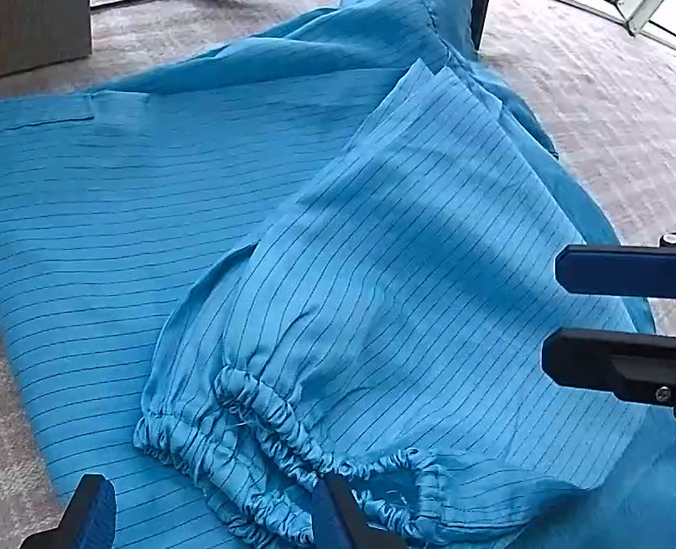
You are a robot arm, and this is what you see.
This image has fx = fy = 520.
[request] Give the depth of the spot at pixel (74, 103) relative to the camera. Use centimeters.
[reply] 20.1 cm
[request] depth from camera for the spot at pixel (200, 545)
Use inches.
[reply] 5.3 in
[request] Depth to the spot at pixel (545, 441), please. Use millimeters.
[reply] 195 mm
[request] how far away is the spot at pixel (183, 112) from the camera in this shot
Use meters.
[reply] 0.221 m
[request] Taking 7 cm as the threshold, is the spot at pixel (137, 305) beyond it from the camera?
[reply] yes
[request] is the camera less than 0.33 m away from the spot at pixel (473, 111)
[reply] yes
